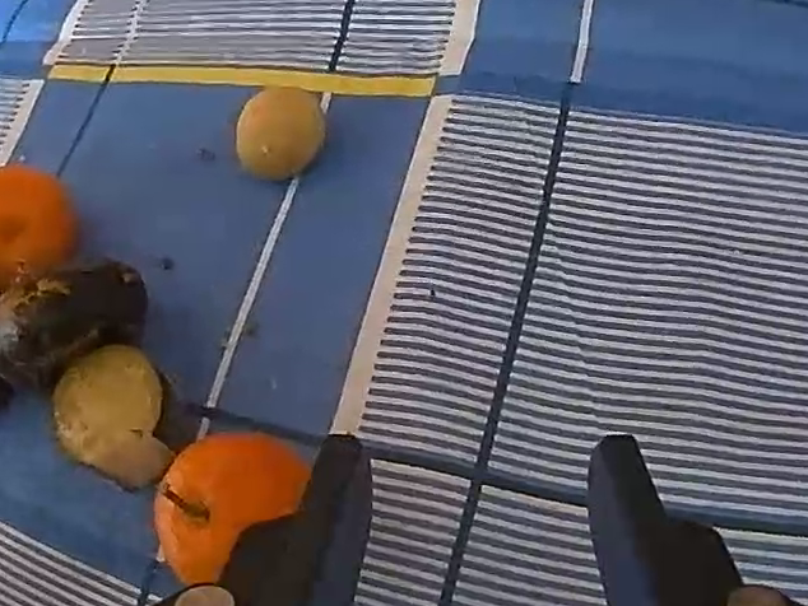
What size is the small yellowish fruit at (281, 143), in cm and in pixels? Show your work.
Physical size ≈ 2.7 cm
Edge pixels: (281, 87), (281, 180)
Size in the image = 180 - 87 = 93 px
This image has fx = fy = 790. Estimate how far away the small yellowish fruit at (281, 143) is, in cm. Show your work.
Depth = focal length * physical size / size in the image = 790 * 2.7 / 93 = 22.9 cm
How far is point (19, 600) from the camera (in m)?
0.178
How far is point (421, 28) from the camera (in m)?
0.242
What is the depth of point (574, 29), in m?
0.231
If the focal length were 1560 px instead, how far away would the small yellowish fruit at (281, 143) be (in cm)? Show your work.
Depth = focal length * physical size / size in the image = 1560 * 2.7 / 93 = 45.3 cm
